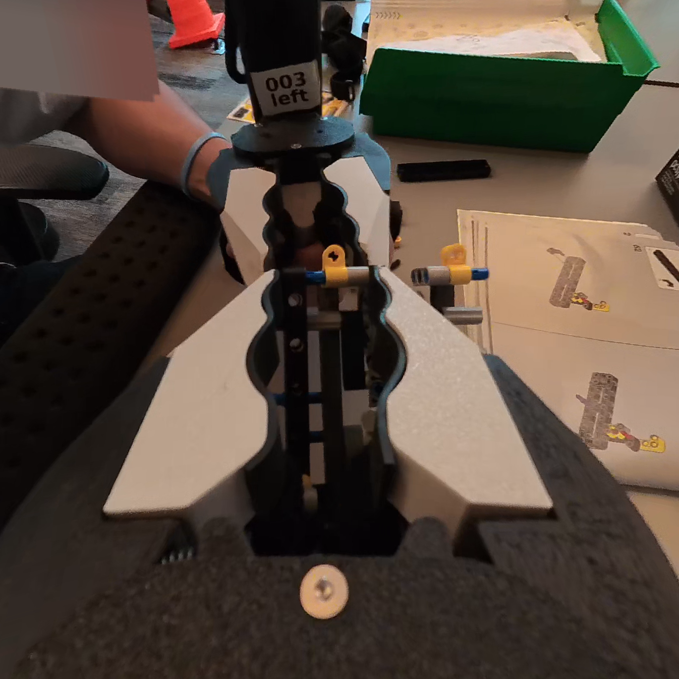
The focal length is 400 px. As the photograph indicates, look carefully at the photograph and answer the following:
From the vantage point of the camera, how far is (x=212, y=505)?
0.066 m

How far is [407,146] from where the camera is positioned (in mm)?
479

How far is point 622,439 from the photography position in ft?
0.881

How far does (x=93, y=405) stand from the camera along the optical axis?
0.917 feet

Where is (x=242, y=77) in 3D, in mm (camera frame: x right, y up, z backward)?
(-313, 839, -1209)

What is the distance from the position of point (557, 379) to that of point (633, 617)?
276 mm

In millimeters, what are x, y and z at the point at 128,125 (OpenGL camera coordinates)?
(-205, 208, -367)

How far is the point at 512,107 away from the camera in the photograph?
434 millimetres

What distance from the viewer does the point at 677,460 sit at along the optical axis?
10.15 inches

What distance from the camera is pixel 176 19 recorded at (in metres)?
2.082

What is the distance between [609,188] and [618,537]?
1.637 ft

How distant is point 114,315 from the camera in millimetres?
310

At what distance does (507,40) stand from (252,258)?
1.568ft

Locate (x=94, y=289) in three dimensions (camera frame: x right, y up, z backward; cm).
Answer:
(-20.3, 4.3, -32.2)

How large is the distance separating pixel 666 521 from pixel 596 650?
281mm

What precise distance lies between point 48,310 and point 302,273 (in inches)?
10.86

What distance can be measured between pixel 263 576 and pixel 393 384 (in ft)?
0.167

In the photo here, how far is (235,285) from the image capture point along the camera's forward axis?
357 millimetres
